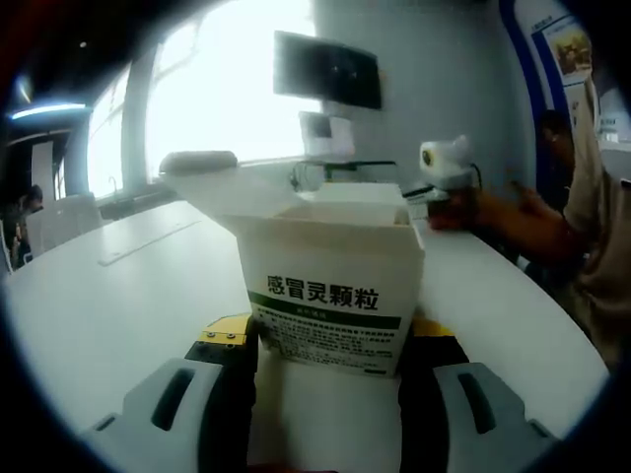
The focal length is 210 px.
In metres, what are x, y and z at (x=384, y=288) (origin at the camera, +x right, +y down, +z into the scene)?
(0.022, 0.020, 0.071)

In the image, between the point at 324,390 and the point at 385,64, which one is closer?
the point at 324,390

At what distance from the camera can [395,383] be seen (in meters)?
0.083

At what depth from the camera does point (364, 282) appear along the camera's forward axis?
2.85 inches

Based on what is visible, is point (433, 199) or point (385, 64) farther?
point (385, 64)

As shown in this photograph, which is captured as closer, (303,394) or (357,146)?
(303,394)

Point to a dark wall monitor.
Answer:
(328, 68)

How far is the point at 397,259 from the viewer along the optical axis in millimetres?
66

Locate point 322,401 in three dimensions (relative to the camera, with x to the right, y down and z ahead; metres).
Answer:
(0.000, 0.084, 0.078)

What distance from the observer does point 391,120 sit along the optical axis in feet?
3.596

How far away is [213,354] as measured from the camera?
0.069 metres

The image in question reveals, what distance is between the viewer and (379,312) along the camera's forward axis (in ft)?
0.247

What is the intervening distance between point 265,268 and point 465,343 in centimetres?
13.0

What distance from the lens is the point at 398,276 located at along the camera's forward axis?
0.223 ft

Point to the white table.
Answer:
(117, 285)

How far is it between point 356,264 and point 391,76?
56.20 inches

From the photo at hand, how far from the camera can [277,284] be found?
0.084 meters

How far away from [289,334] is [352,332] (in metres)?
0.033

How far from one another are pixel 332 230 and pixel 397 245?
2.2 centimetres
